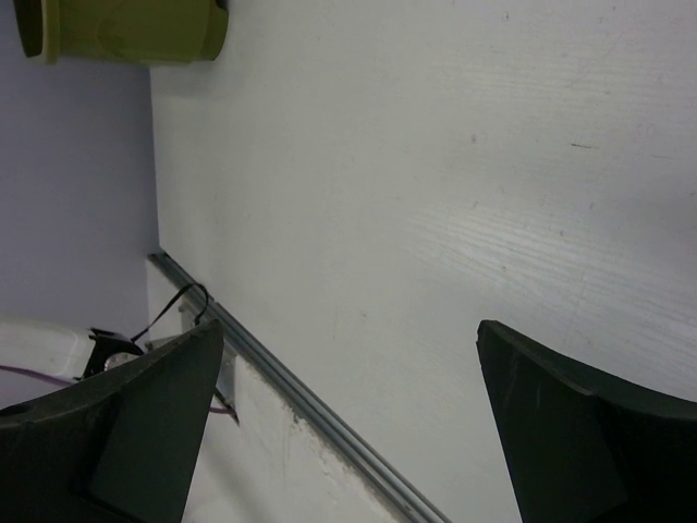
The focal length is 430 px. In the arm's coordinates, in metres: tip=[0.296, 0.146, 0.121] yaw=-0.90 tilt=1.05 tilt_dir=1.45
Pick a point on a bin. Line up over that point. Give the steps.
Bin: pixel (136, 32)
Spot straight below the gripper: (537, 278)
Error right in the picture: about -0.352 m
Error up in the picture: about 0.198 m
Picture right, in the arm's axes = (cos(yaw), sin(yaw)) = (cos(-0.90), sin(-0.90)) = (0.622, -0.783)
Picture up, in the arm's axes = (-sin(yaw), cos(yaw)) = (0.783, 0.622)
Move = error right * picture right + error up * picture up = -0.352 * (0.622, -0.783) + 0.198 * (0.783, 0.622) = (-0.064, 0.399) m
New position = tip + move = (0.296, 0.146) + (-0.064, 0.399) = (0.232, 0.545) m
Distance to move = sqrt((-0.064)^2 + 0.399^2) = 0.404 m
Already lined up (within 0.02 m)? 0.404 >= 0.02, so no
